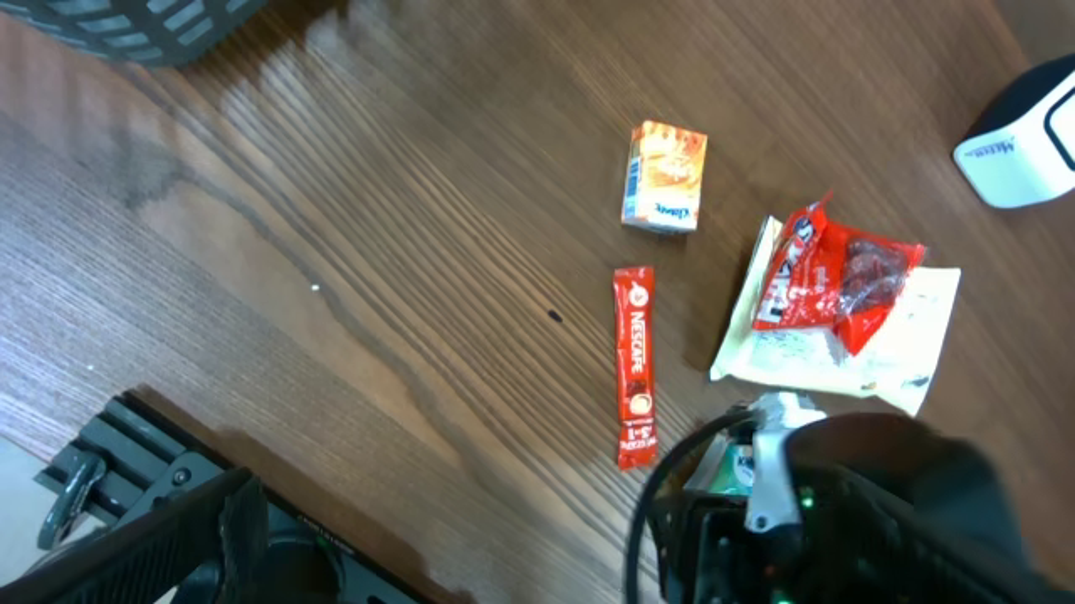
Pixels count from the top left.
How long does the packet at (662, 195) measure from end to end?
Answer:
7.8 centimeters.
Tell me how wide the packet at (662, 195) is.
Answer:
5.3 centimeters.
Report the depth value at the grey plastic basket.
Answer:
26.7 centimeters.
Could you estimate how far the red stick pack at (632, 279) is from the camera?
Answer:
41.3 centimeters.
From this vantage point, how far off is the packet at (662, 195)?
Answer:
39.7 centimeters.
